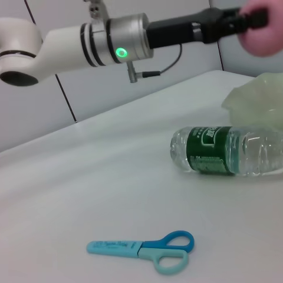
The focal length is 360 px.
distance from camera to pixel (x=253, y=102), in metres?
About 0.572 metres from the camera.
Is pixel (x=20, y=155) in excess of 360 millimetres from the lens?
Yes
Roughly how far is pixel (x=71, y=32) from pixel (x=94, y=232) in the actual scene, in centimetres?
~25.6 centimetres
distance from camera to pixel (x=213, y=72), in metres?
0.897 metres.
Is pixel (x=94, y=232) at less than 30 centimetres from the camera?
No
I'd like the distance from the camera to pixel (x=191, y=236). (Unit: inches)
It's roughly 14.2 inches from the lens.
